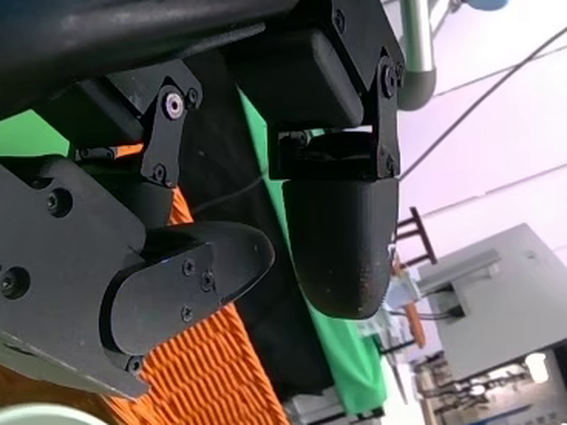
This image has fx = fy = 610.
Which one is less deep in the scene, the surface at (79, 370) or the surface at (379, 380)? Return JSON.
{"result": "surface at (79, 370)"}
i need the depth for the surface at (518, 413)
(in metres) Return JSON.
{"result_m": 4.837}
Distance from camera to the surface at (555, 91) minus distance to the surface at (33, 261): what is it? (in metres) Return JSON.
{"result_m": 1.803}
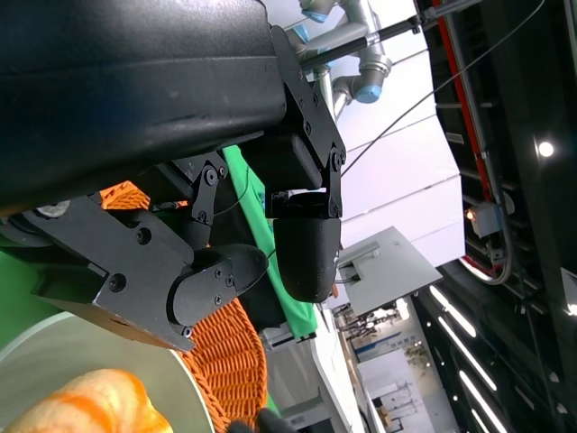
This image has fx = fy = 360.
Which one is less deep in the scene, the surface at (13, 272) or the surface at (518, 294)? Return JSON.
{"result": "surface at (13, 272)"}
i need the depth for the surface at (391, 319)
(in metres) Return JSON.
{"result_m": 4.731}
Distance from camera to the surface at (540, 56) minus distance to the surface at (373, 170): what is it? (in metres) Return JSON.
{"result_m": 0.706}
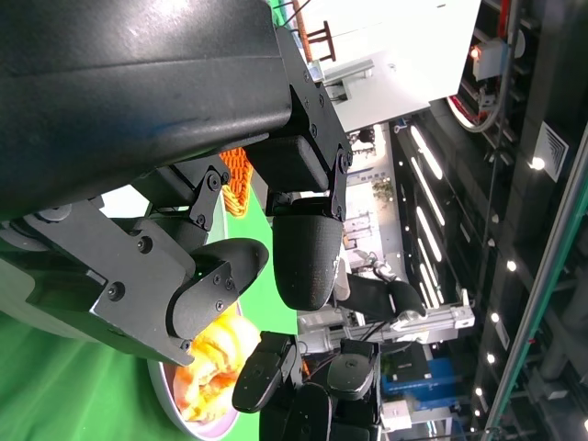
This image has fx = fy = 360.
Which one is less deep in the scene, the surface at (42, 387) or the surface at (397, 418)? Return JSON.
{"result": "surface at (42, 387)"}
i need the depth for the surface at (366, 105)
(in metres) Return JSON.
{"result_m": 1.395}
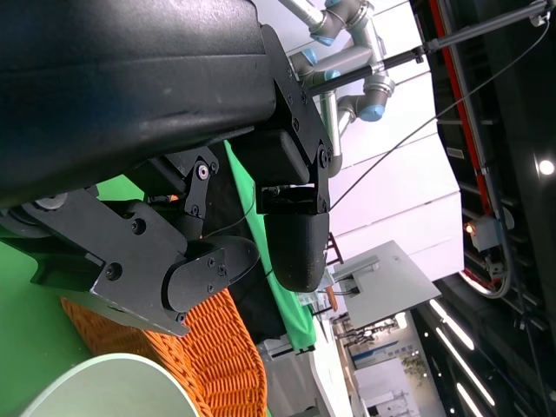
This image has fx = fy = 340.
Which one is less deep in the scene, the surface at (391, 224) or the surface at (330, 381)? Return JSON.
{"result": "surface at (330, 381)"}
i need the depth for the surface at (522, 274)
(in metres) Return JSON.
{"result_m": 3.943}
